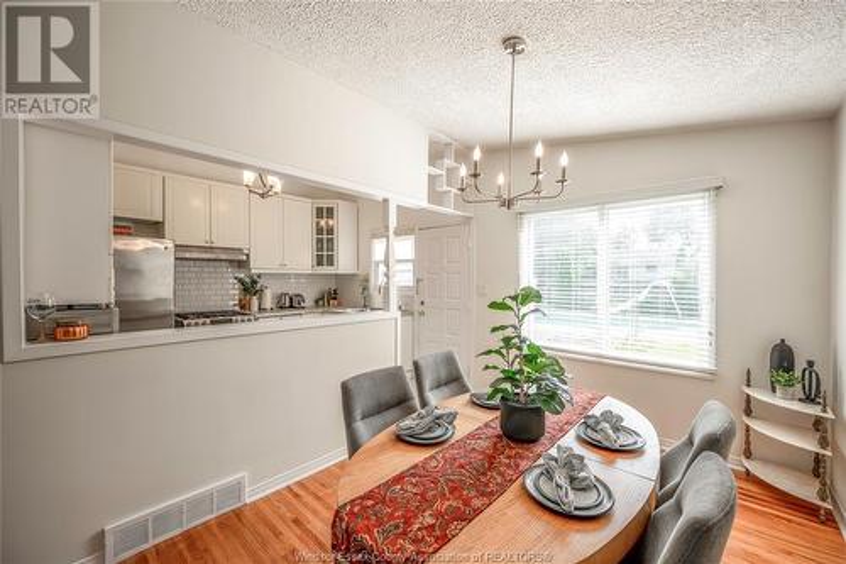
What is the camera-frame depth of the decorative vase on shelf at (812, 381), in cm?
251.2
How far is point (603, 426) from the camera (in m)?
1.617
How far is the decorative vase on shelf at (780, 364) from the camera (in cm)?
259.4
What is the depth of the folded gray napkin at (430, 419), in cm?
163.5
